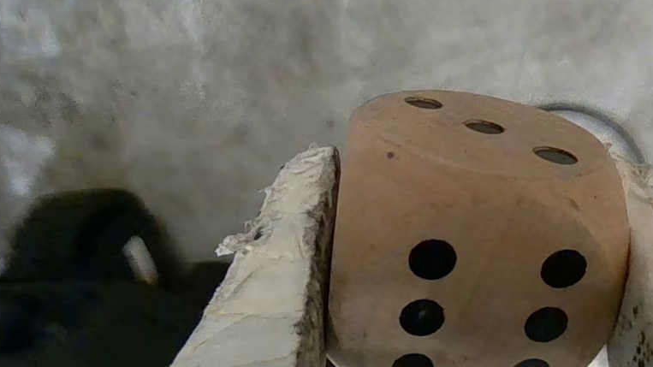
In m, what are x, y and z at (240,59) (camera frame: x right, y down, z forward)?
(-0.070, -0.104, 0.484)

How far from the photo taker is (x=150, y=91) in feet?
1.69

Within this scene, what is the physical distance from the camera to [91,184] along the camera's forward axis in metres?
0.58

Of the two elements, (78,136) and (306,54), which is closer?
(306,54)

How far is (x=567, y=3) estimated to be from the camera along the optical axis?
409 millimetres

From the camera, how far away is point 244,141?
52.2cm

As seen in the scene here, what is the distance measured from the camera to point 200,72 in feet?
1.63

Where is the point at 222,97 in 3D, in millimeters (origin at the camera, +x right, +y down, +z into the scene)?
(-87, -75, 504)

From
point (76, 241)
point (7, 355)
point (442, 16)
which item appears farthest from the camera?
point (76, 241)

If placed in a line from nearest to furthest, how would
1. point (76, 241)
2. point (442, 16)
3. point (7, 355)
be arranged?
point (7, 355), point (442, 16), point (76, 241)

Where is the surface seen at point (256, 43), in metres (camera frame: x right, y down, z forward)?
(-0.055, -0.116, 0.475)

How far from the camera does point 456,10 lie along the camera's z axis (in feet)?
1.41

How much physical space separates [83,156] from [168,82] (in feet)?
0.40

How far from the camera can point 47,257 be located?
45.7cm

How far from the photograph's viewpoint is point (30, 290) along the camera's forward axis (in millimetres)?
400

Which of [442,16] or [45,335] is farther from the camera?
[442,16]

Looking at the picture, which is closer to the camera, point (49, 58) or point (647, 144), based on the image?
point (647, 144)

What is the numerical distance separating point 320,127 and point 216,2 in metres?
0.13

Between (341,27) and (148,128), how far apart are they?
0.20 meters

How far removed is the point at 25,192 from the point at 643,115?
1.932 ft

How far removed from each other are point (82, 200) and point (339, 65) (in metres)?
0.25

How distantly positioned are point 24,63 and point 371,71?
301mm

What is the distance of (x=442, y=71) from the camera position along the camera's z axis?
454 millimetres
